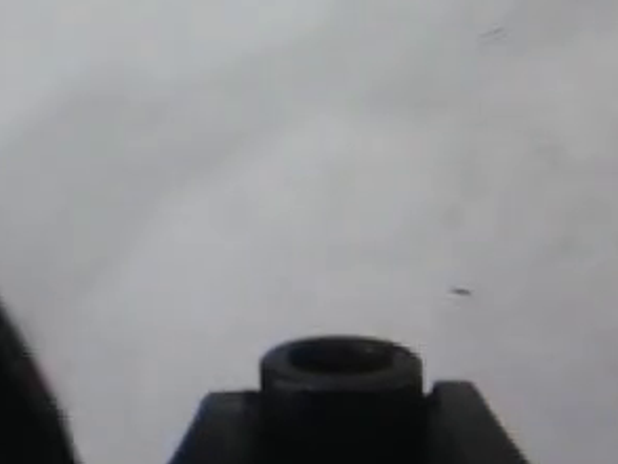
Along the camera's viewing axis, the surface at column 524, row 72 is 33.2 cm out.
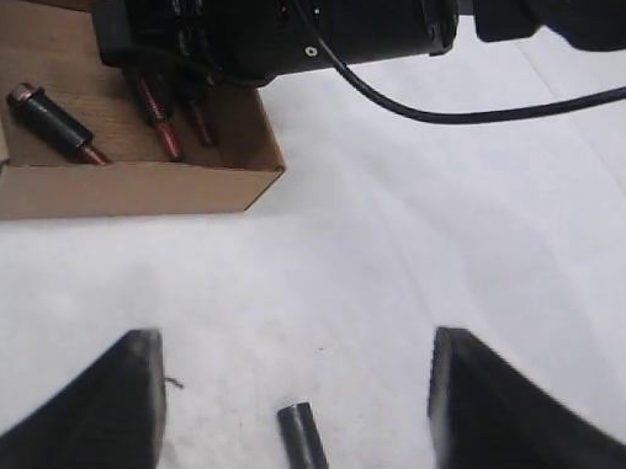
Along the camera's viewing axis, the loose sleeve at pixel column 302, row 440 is 30.0 cm out.
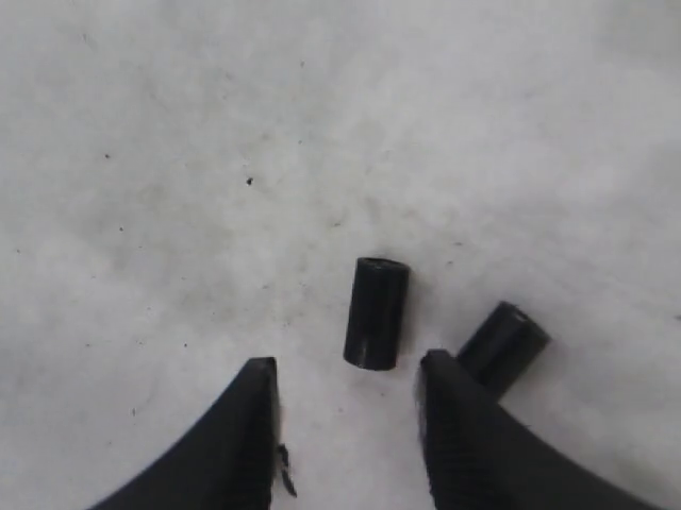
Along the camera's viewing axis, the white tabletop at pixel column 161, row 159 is 17.8 cm out.
